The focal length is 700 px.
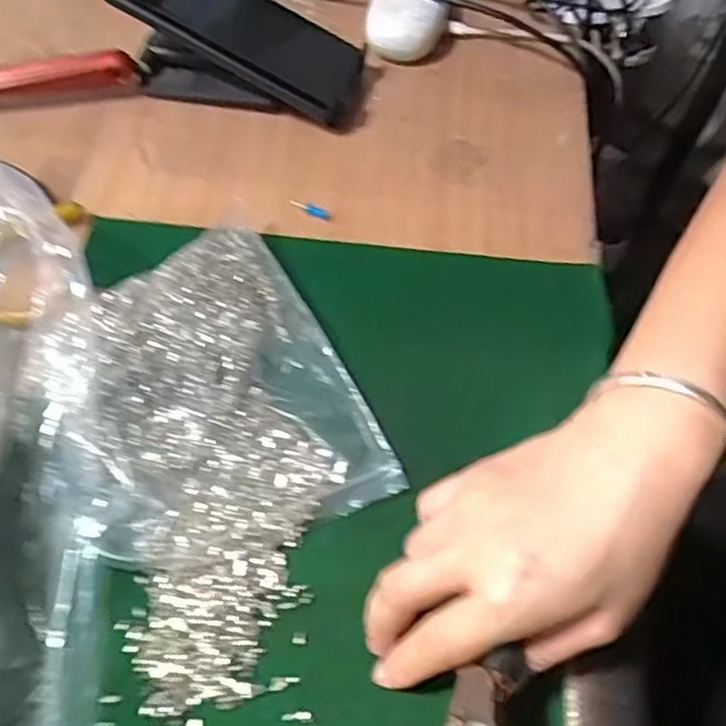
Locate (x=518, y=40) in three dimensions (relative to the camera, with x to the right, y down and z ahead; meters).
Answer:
(0.115, -0.239, 0.530)

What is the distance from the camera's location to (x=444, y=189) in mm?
453

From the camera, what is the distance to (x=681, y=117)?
4.197 ft

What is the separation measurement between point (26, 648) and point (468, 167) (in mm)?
370

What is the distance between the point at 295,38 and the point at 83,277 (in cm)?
25.0

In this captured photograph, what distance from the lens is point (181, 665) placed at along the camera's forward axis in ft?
0.968

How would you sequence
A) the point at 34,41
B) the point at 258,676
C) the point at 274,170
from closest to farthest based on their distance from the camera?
the point at 258,676
the point at 274,170
the point at 34,41

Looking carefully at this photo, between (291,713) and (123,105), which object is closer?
(291,713)

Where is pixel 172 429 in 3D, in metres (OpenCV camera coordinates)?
(-0.093, 0.032, 0.338)

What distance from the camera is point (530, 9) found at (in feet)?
1.766

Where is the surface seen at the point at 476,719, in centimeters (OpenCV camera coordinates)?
(4.1, 12.9, 25.5)

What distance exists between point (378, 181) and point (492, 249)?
88mm

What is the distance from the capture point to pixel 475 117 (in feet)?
1.599

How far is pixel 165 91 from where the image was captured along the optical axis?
49.5 centimetres

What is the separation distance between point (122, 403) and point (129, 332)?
0.040 m

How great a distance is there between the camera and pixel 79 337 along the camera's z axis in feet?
1.127

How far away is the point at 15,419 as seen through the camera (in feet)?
1.078

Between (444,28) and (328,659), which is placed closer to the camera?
(328,659)

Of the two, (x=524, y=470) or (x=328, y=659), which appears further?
(x=328, y=659)

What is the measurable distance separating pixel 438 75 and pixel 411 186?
11.3 cm

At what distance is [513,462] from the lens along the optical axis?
0.905 feet

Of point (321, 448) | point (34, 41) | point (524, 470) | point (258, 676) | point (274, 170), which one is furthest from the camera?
point (34, 41)

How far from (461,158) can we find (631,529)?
0.969 feet
